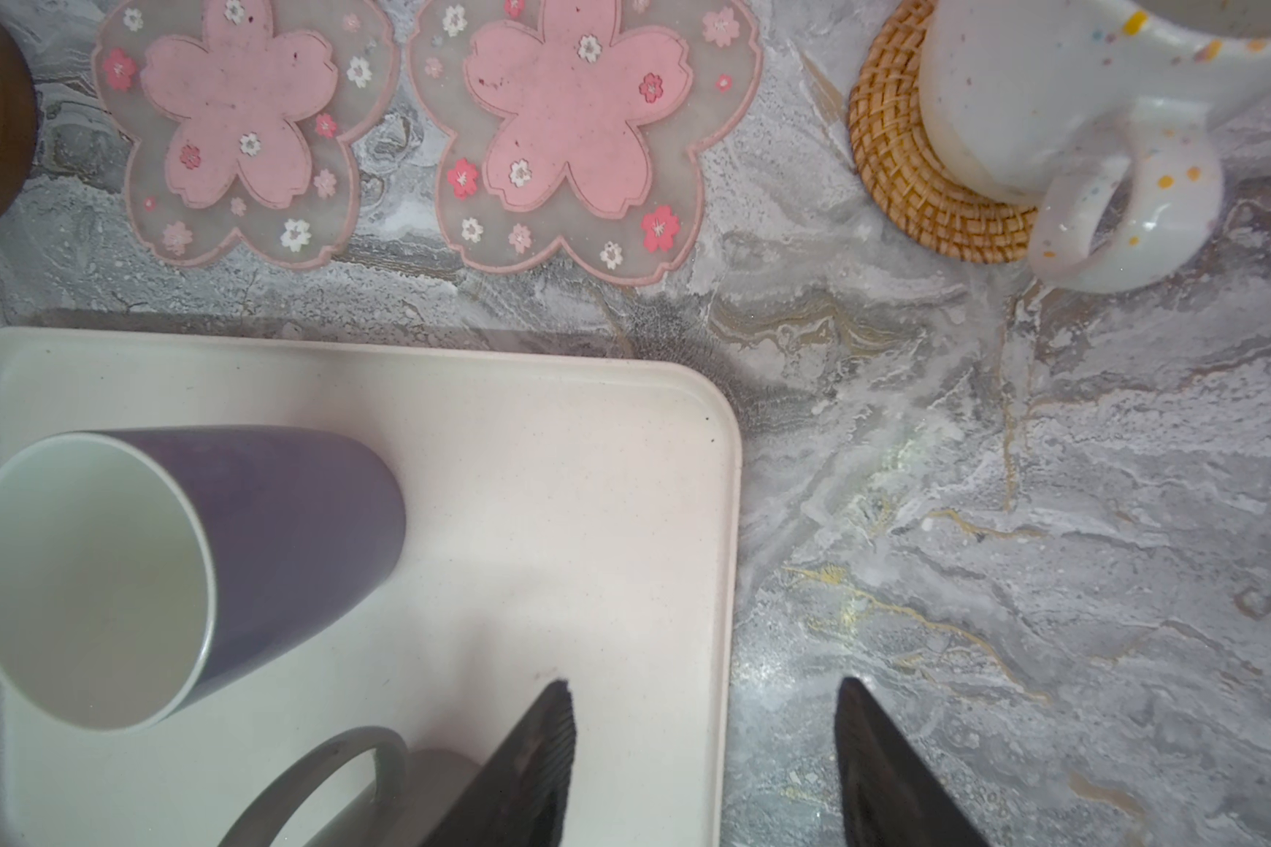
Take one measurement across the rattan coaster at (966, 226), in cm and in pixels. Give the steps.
True size ≈ 9.1 cm
Opposite edges: (874, 41), (982, 262)
Size in pixels = sqrt((982 - 874)^2 + (262 - 41)^2) = 246 px
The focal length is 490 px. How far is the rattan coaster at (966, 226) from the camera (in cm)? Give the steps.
Distance from the camera = focal length * true size / size in pixels = 490 * 9.1 / 246 = 18.1 cm
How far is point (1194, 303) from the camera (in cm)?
18.9
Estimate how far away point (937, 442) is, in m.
0.202
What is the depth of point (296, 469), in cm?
18.0
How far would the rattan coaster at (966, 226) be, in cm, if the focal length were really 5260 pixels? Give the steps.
Distance from the camera = focal length * true size / size in pixels = 5260 * 9.1 / 246 = 194.6 cm
